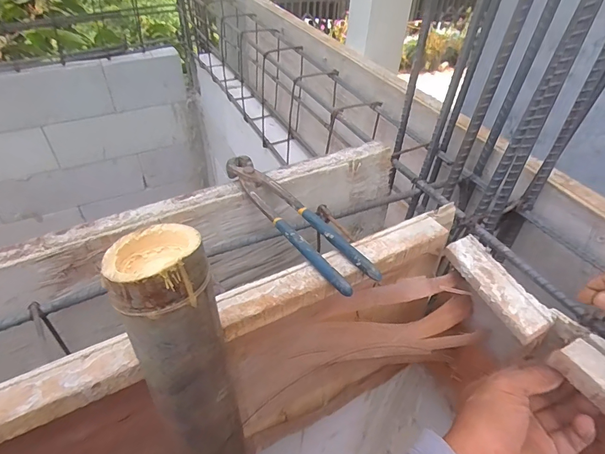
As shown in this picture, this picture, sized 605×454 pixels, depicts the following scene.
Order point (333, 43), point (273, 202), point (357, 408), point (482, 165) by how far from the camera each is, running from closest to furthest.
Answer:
1. point (273, 202)
2. point (482, 165)
3. point (357, 408)
4. point (333, 43)

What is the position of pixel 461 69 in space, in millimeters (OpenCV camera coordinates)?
(173, -171, 411)

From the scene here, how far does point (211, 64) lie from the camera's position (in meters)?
1.299

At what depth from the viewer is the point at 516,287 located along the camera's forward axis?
35.8 centimetres

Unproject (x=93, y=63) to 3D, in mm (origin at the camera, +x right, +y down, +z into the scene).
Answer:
(-784, -614, 1419)

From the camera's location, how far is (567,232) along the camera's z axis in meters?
0.458

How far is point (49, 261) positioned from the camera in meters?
0.363

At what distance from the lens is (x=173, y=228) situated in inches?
8.82

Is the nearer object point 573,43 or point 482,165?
point 573,43

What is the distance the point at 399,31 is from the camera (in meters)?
1.999

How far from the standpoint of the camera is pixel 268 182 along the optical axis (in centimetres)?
42.4

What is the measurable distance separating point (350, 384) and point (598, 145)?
3.299ft

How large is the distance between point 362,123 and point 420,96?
5.82 inches

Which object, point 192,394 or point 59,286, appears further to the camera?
point 59,286

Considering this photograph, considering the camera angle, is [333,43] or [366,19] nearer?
[333,43]

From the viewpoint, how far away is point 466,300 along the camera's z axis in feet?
1.372

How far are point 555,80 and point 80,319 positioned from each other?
20.34 inches

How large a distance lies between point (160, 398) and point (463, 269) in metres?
0.295

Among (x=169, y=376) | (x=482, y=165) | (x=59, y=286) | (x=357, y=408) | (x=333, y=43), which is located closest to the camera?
(x=169, y=376)

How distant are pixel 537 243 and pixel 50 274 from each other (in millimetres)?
571

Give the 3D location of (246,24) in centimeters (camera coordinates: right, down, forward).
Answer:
(-17.1, -62.1, 116.1)

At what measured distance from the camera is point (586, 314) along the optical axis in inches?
13.86

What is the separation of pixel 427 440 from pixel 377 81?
1.932ft
